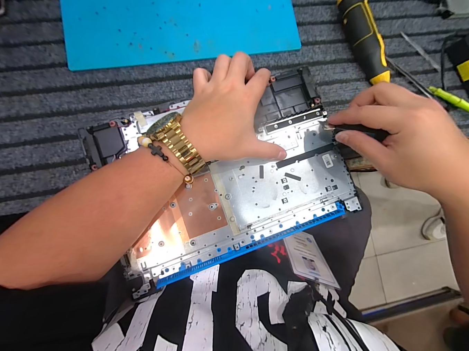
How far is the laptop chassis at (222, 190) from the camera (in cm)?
28.8
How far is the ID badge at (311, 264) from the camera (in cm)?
39.0
